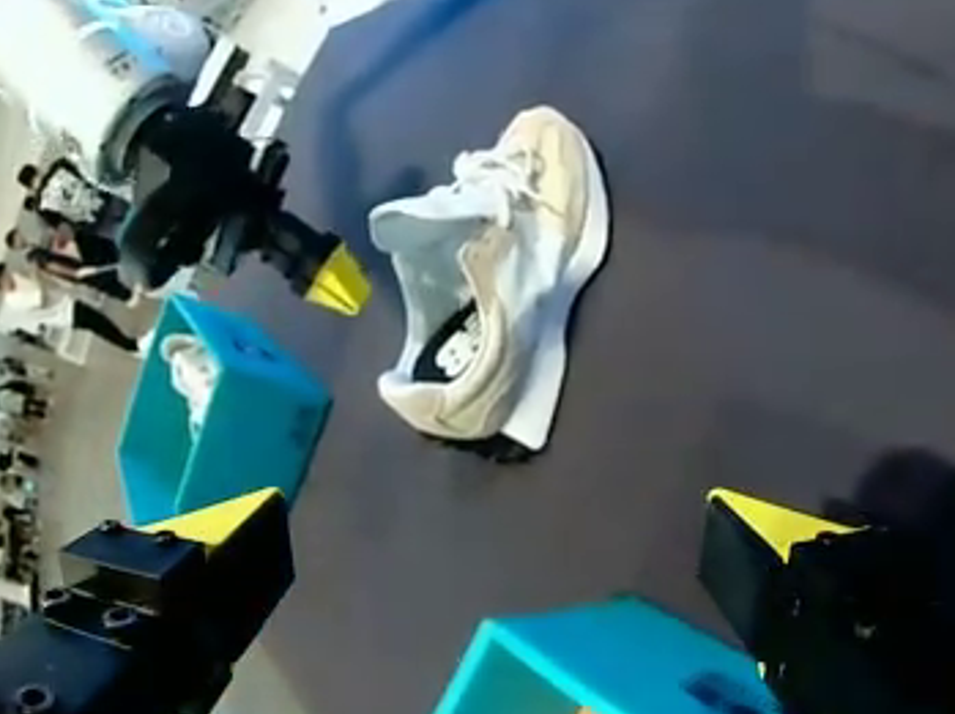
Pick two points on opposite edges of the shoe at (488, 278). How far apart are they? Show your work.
Physical size ≈ 21.6 cm
Edges: (488, 149), (488, 441)
Size in the image = 441 − 149 = 292 px
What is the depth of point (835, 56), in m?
0.358
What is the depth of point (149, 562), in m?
0.060
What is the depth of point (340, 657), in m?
0.473
